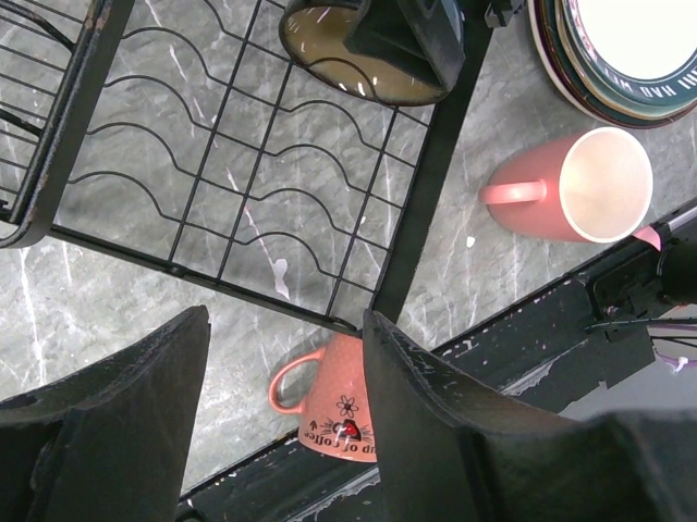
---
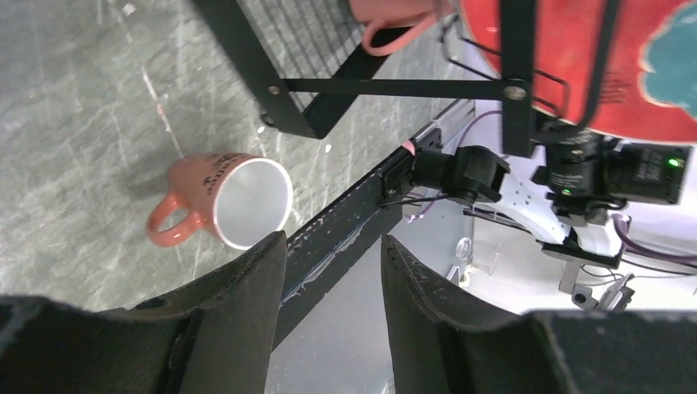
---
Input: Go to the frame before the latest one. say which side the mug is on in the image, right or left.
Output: Right.
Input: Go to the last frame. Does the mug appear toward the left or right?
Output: Left.
